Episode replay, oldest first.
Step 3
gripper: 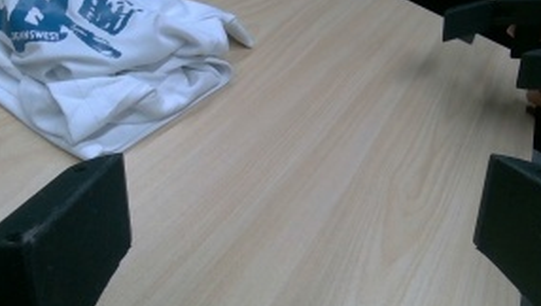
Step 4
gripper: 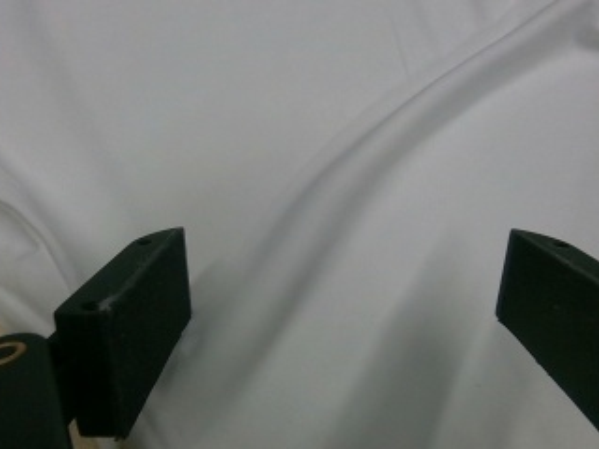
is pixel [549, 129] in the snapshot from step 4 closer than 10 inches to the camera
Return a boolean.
True
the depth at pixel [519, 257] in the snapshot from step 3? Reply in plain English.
3.1 inches.
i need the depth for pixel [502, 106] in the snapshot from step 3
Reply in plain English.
13.9 inches.
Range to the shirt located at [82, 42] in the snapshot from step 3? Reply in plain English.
It's roughly 8.2 inches from the lens.
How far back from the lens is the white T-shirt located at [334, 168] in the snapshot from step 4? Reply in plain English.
Approximately 5.3 inches.
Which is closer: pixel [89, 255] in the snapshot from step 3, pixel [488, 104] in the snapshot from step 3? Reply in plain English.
That's pixel [89, 255] in the snapshot from step 3.
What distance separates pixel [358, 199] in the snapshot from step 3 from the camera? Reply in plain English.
Looks like 9.2 inches.
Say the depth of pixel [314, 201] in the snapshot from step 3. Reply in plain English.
8.8 inches from the camera.
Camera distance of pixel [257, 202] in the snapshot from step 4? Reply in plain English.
It's 4.9 inches away.
